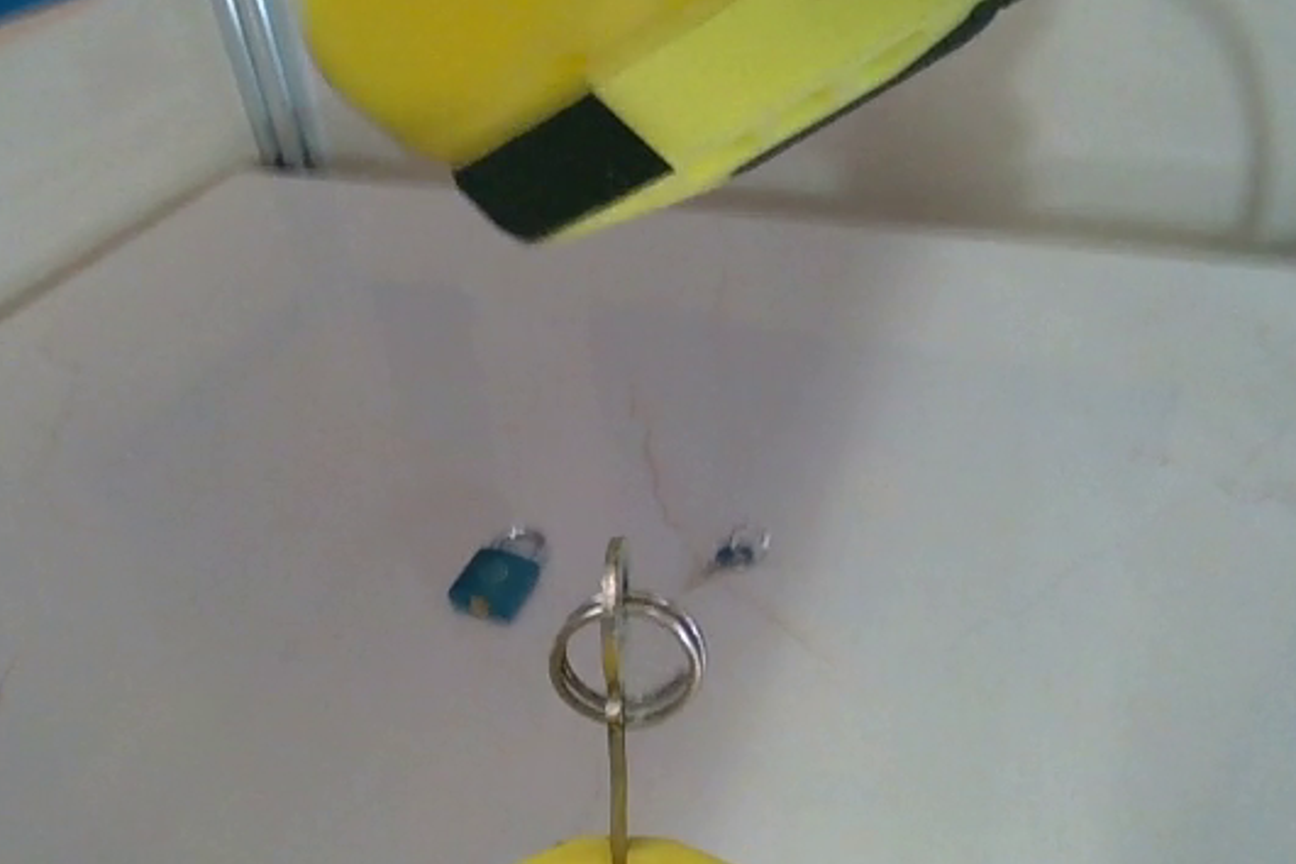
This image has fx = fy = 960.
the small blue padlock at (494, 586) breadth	1.0in
